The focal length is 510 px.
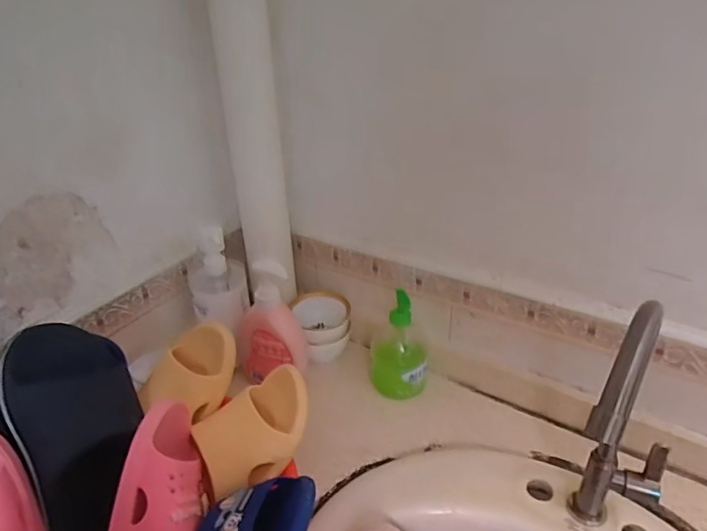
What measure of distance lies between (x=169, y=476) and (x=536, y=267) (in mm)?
481

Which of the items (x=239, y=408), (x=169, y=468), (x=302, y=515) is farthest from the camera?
(x=239, y=408)

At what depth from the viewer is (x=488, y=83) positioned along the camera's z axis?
62.8 cm

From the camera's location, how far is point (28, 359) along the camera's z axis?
1.556 ft

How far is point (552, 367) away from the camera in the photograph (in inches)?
26.36

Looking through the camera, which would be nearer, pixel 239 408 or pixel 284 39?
pixel 239 408

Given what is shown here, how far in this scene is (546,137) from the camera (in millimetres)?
614

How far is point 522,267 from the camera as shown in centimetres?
66.1

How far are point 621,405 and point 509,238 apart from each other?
1.148ft

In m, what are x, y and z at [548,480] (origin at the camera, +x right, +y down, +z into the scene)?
(0.231, 0.254, 0.604)

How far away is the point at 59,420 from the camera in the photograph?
472 mm

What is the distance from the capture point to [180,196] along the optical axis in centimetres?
75.9

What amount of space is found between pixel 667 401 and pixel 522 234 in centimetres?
26.1

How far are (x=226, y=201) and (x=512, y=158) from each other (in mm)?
436

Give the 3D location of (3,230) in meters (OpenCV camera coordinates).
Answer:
(-0.390, -0.039, 0.567)

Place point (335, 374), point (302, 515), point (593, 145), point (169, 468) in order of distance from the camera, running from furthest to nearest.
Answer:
point (335, 374)
point (593, 145)
point (169, 468)
point (302, 515)

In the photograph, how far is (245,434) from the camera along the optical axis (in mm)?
521

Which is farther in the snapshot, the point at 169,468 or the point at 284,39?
the point at 284,39

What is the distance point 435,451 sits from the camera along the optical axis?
26.07 inches

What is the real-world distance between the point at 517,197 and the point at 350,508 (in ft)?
1.406

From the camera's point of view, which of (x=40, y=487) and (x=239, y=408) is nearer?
(x=40, y=487)

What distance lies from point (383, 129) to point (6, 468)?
0.545m

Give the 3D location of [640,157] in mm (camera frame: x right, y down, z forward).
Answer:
(323, -121, 573)
